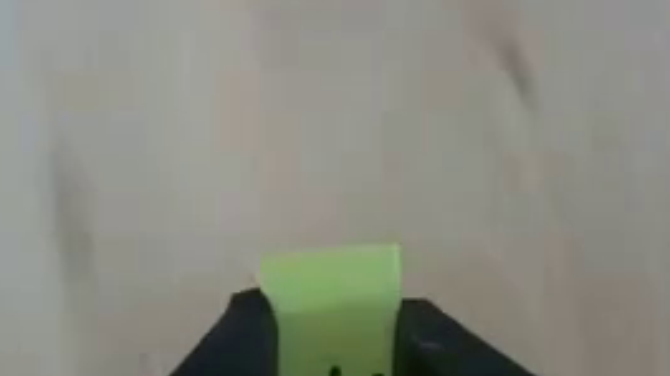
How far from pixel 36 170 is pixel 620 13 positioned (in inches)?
4.50

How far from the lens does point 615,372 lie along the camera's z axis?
152 millimetres

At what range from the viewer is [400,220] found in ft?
0.506

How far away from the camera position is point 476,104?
155 millimetres

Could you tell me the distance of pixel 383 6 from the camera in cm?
15.7

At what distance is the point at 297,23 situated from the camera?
0.157m

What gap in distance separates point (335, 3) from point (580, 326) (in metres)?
0.075

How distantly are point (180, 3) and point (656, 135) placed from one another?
9.2cm

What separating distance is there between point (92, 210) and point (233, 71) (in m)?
0.038

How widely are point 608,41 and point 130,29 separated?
0.295 feet

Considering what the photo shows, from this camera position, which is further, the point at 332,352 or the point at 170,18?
the point at 170,18

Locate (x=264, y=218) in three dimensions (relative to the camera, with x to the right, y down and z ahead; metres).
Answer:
(-0.014, 0.006, 0.155)

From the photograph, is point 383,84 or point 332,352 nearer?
point 332,352

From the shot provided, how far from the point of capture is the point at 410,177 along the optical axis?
155 millimetres

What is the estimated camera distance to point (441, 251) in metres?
0.154

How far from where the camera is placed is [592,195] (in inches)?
6.06

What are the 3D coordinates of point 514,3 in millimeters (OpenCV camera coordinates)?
(33, -34, 156)

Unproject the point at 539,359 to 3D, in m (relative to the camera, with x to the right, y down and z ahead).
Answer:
(0.037, 0.031, 0.152)

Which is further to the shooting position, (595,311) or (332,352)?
(595,311)

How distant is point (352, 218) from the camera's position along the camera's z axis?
154 mm
